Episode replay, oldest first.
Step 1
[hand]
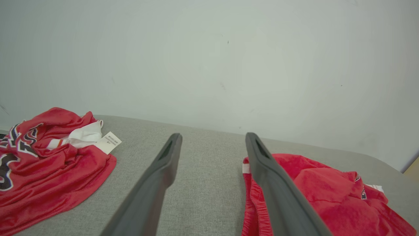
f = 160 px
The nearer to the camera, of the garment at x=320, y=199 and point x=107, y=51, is the garment at x=320, y=199.
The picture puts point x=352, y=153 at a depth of 21.1 inches.
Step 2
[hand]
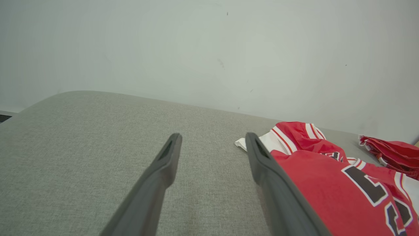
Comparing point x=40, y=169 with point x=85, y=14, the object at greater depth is point x=85, y=14.
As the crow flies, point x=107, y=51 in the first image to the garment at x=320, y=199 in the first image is 28.0 inches.
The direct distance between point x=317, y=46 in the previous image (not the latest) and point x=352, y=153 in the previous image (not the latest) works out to 16.6 inches.
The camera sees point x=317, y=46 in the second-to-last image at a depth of 25.1 inches.
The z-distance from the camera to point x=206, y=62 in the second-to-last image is 24.4 inches.
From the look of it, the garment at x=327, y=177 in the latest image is 6.7 inches from the camera.
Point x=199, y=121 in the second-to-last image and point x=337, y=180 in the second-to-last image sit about 21.1 inches from each other.
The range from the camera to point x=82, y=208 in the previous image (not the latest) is 7.3 inches.
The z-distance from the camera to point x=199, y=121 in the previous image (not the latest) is 28.3 inches.
